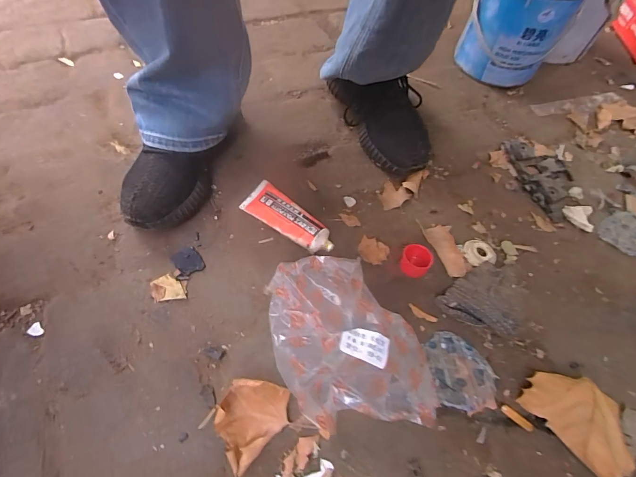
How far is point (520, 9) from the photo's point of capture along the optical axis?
1.940 ft

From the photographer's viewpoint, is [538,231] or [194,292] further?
[538,231]

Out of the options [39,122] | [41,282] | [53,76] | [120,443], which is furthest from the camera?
[53,76]

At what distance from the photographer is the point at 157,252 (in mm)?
438

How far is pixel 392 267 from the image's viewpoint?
46.6 centimetres

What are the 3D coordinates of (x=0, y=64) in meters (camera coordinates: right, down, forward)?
(-0.569, -0.312, 0.593)

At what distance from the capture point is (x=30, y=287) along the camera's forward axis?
0.401 meters

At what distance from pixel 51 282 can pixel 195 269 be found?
17.2 centimetres

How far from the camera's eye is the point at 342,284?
1.395 ft

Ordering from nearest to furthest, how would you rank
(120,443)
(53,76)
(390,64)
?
(120,443) < (390,64) < (53,76)

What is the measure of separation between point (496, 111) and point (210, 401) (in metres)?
0.655

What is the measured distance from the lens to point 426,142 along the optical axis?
54.4 centimetres

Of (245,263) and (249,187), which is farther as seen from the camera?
(249,187)

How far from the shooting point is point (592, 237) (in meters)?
0.540

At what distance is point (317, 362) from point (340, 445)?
0.094 metres

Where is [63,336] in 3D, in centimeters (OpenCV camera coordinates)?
(-28.4, 10.9, 37.4)

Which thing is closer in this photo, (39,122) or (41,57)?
(39,122)

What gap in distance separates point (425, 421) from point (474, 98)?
1.892ft

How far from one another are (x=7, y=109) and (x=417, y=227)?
678 mm

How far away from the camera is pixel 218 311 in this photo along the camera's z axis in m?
0.410

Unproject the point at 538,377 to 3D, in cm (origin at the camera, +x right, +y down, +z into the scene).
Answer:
(23.0, 14.6, 39.5)

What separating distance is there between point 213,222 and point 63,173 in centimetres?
24.9

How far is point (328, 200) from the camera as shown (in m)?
0.513
